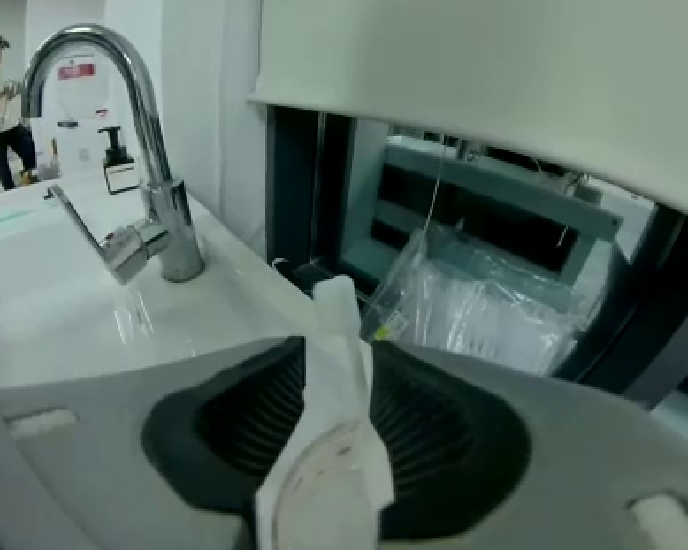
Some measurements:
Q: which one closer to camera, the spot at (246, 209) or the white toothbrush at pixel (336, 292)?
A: white toothbrush at pixel (336, 292)
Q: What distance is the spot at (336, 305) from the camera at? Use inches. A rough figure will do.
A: 5
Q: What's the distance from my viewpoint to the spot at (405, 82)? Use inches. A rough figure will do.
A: 10
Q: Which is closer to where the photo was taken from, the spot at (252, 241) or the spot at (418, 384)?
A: spot at (418, 384)
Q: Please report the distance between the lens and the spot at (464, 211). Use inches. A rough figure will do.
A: 33
